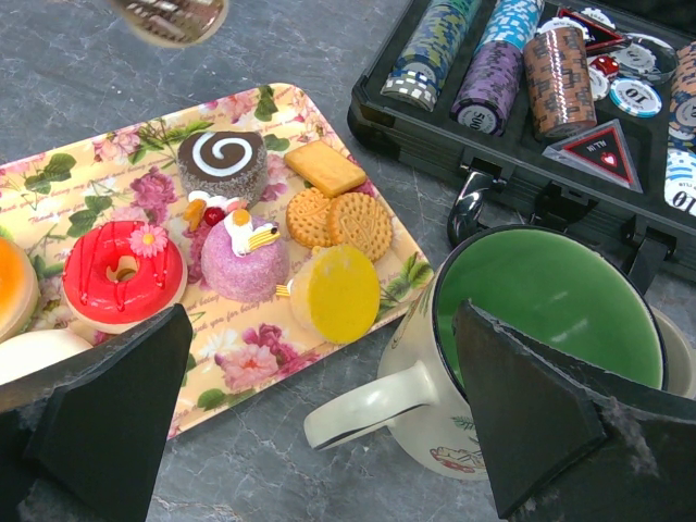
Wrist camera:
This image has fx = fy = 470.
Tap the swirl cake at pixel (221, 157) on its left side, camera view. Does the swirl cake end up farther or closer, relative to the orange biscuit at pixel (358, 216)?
closer
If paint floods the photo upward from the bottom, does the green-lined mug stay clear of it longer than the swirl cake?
no
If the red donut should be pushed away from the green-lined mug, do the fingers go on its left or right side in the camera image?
right
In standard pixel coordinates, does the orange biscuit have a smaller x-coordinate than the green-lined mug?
yes
